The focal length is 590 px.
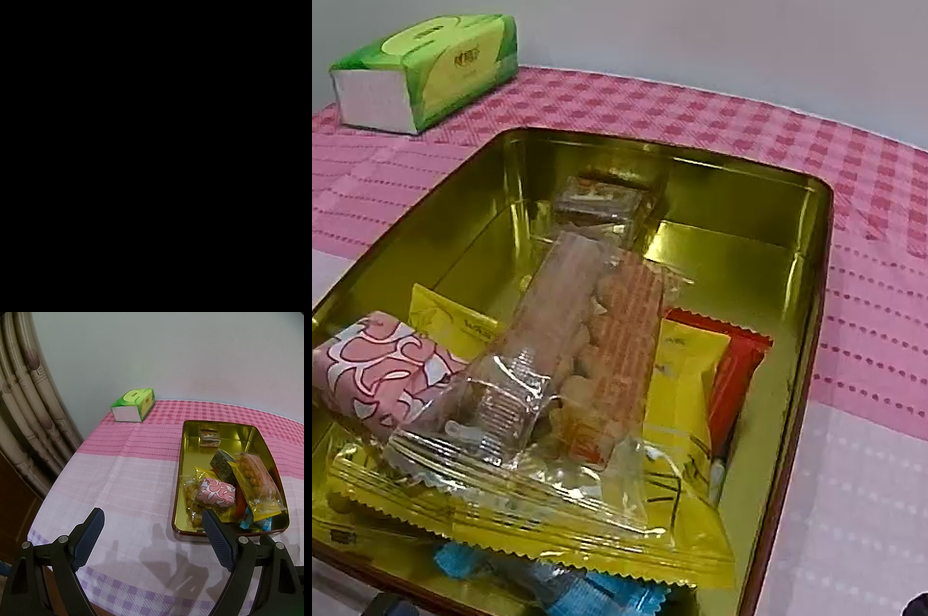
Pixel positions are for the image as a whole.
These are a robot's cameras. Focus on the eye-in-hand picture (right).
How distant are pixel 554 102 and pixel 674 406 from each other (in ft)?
1.190

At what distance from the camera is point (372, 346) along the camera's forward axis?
0.550ft

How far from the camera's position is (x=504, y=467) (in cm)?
13.0

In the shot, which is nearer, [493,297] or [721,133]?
[493,297]

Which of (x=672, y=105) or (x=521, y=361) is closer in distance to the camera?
(x=521, y=361)

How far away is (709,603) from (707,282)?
0.156 metres

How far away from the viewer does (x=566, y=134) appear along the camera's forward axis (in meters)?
0.304

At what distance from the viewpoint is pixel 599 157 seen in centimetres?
30.7

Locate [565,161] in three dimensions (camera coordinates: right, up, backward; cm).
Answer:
(-2.9, 7.9, -31.4)

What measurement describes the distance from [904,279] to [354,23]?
2.065 ft

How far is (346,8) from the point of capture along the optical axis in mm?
574

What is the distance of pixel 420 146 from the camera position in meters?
0.413

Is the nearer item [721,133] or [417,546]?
[417,546]

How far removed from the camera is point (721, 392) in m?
0.199

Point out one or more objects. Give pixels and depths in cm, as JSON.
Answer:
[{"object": "green tissue box", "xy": [430, 66], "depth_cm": 40.8}, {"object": "pink patterned pack", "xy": [386, 374], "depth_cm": 16.1}]

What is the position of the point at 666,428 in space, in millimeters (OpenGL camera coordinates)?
(12, -31, -154)

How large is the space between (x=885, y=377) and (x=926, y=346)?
3.5 centimetres

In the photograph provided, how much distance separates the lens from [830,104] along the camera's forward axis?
1.442ft
